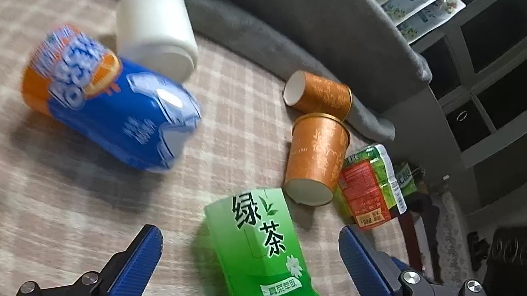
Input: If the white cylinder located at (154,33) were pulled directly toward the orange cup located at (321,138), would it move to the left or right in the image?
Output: right
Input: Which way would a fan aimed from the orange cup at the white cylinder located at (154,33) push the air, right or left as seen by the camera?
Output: left
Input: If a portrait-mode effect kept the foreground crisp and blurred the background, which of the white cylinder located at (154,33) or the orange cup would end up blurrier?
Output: the orange cup
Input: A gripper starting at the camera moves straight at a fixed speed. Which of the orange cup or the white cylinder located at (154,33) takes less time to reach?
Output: the white cylinder
